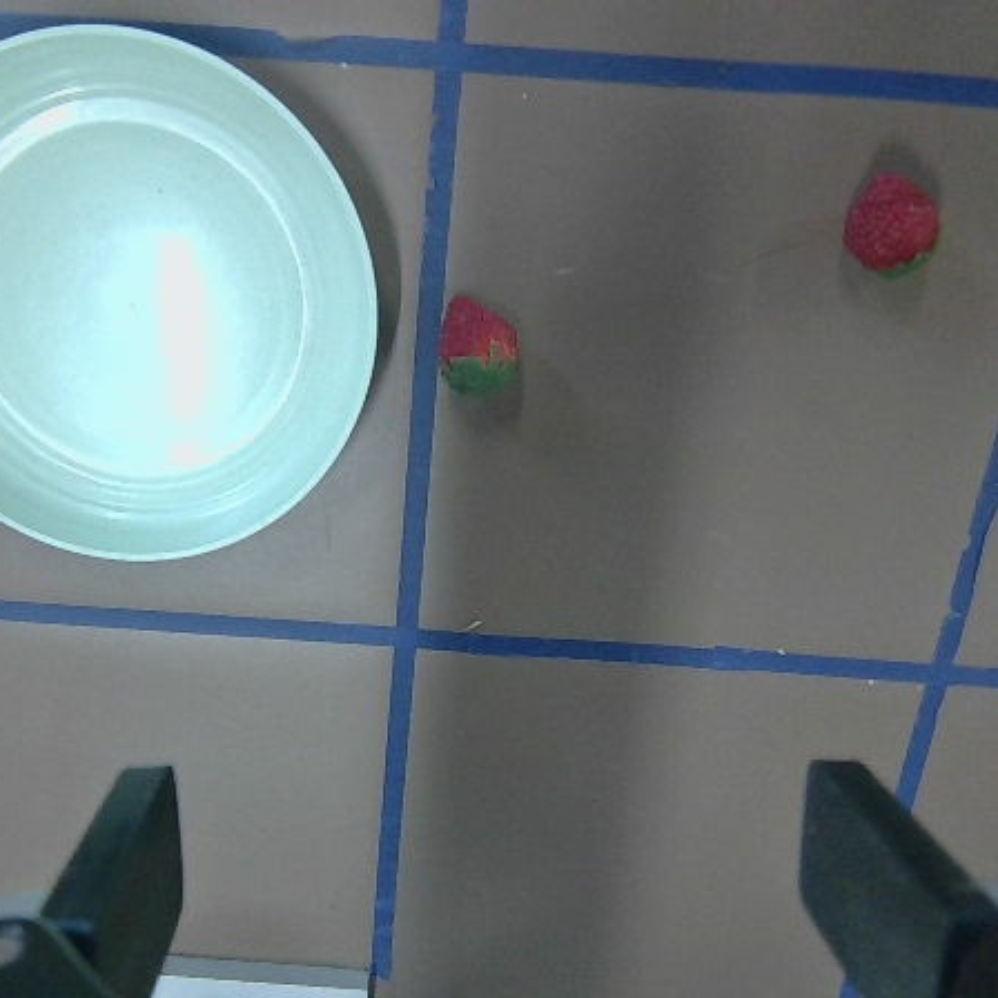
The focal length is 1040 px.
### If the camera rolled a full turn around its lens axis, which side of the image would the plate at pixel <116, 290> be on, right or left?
left

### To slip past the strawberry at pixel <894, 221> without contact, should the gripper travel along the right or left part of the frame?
left

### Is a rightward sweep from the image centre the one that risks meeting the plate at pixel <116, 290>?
no

